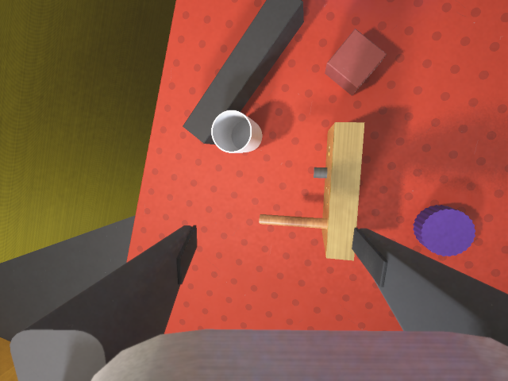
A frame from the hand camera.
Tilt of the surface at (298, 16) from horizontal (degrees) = 89 degrees
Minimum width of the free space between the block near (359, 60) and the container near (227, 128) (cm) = 9.3 centimetres
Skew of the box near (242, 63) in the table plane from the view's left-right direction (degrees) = 52 degrees
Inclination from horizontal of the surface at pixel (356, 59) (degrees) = 0 degrees
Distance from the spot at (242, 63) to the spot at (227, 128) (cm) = 7.1 centimetres
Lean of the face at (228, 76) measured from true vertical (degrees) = 90 degrees
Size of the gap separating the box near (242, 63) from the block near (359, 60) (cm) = 5.4 centimetres
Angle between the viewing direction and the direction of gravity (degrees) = 13 degrees
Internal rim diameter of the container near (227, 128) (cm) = 3.9 centimetres
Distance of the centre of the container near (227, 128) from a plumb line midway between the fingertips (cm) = 8.9 centimetres
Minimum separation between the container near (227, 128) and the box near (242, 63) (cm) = 0.4 centimetres
